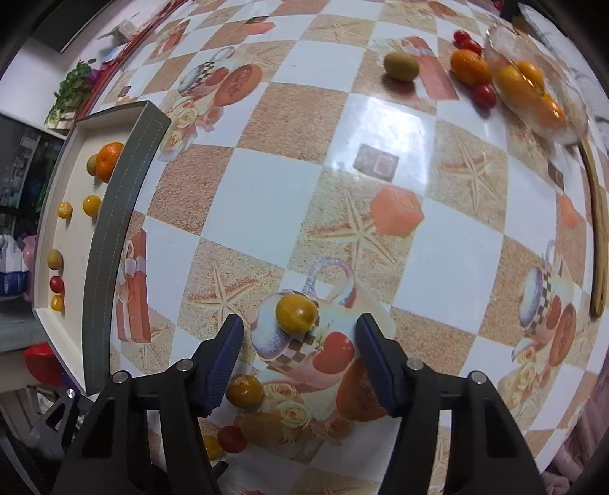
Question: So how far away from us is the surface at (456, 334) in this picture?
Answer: ~11.3 cm

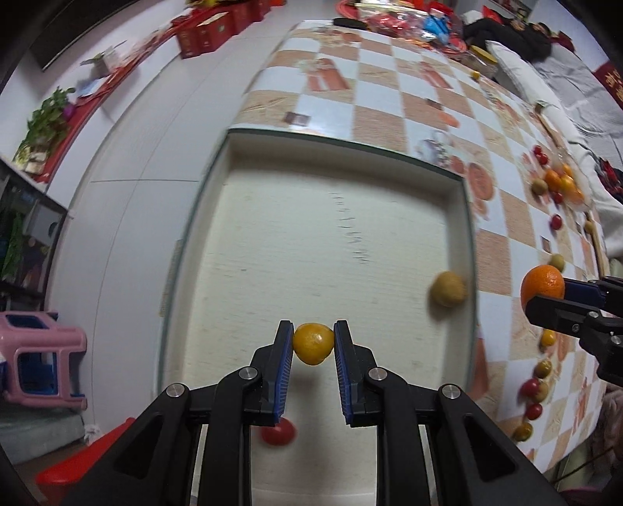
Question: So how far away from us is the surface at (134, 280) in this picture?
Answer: ~72.8 cm

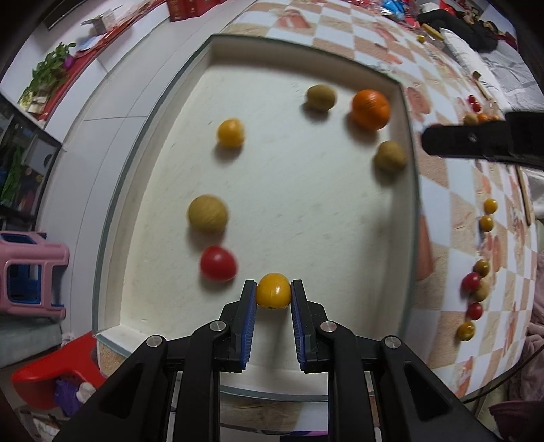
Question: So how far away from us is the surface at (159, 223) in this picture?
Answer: ~14.1 cm

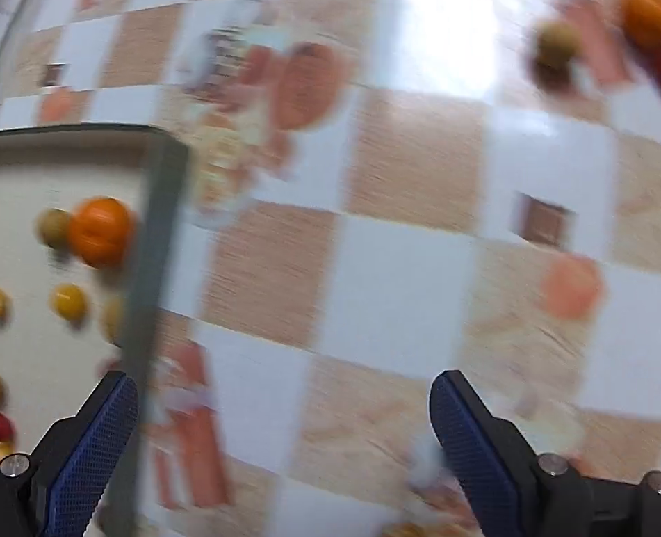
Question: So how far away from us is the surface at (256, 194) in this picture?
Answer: ~21.4 cm

